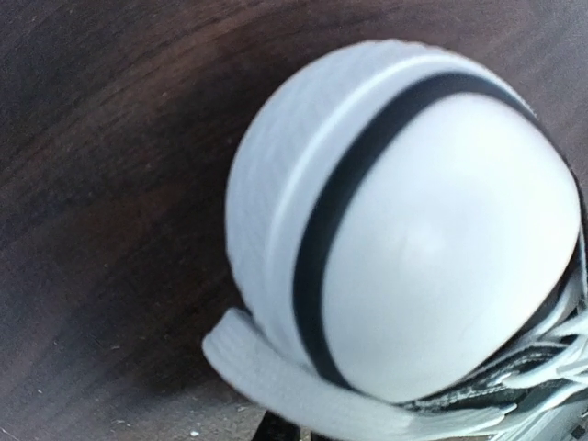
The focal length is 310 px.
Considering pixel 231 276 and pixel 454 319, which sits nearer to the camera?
pixel 454 319

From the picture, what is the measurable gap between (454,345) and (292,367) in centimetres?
3.0

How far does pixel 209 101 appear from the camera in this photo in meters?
0.062

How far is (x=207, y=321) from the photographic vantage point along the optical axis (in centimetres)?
7.8

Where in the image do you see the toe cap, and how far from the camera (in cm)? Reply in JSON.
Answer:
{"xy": [432, 230], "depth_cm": 4.4}

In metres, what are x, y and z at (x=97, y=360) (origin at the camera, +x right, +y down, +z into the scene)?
(-0.060, 0.039, 0.072)

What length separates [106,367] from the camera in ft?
0.242

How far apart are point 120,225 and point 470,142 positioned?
74mm

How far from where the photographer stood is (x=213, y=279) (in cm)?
7.5

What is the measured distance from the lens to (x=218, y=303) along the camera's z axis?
0.078m

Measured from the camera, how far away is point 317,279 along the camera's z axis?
46 millimetres

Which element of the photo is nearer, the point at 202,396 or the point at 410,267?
the point at 410,267

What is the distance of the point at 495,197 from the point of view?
4.5cm

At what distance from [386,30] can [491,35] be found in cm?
4.3

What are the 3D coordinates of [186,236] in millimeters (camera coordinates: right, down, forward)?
(-27, 2, 70)

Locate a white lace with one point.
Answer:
(303, 390)

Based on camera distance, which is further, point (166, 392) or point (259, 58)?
point (166, 392)

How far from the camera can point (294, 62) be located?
0.064 meters

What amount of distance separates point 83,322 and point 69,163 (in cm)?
4.3
